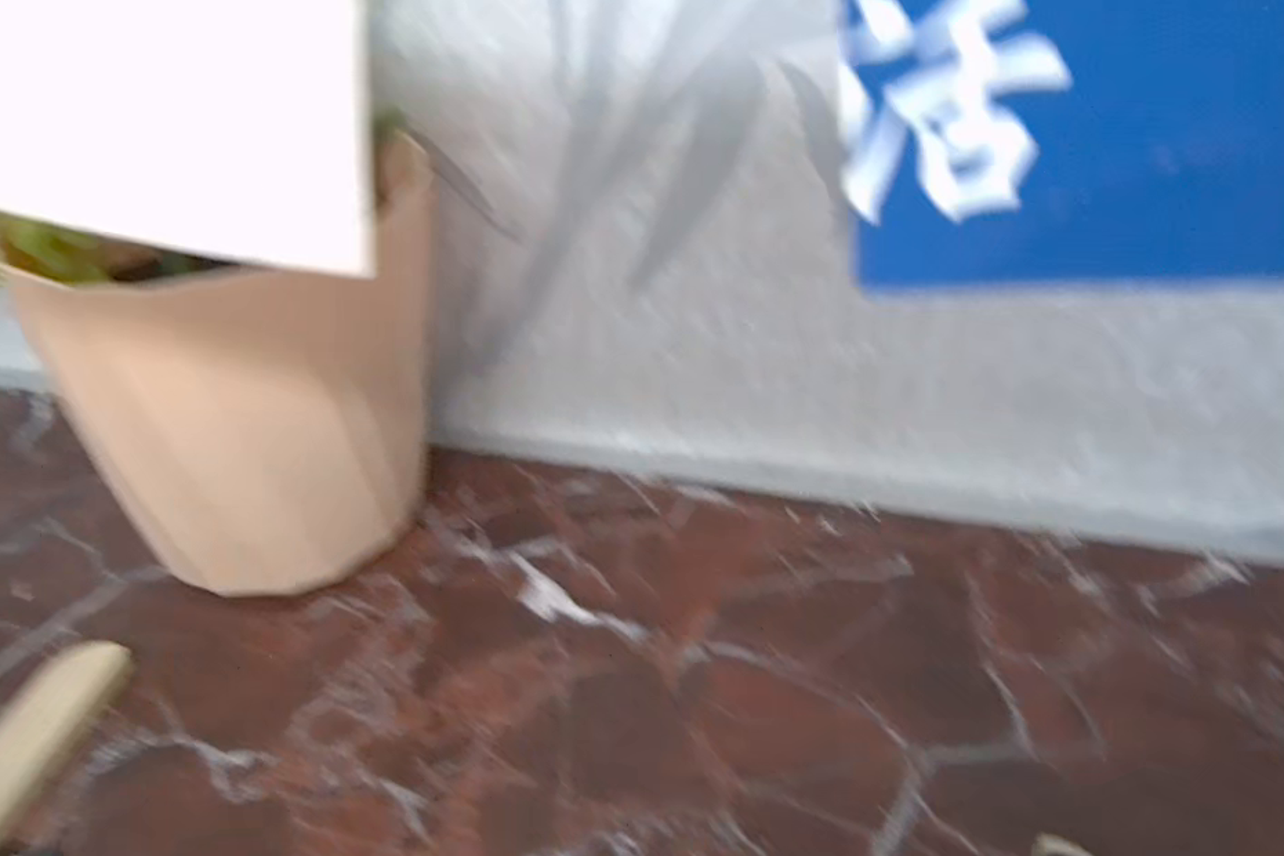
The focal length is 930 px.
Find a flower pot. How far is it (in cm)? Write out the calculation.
Location: (235, 378)
Edge pixels: (91, 456), (427, 336)
Size in the image = sqrt((427 - 91)^2 + (456 - 336)^2) = 357 px
True size ≈ 16.2 cm
Distance = focal length * true size / size in the image = 930 * 16.2 / 357 = 42.2 cm
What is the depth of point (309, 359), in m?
0.402
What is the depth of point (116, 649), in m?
0.449
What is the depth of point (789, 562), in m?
0.484
